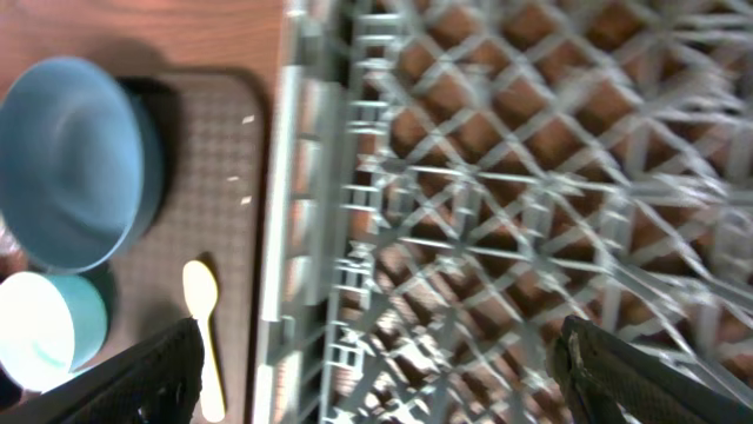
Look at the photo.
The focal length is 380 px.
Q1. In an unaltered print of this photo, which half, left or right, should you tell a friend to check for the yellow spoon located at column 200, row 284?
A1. Left

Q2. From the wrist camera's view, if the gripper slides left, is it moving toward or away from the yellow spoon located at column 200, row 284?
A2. Toward

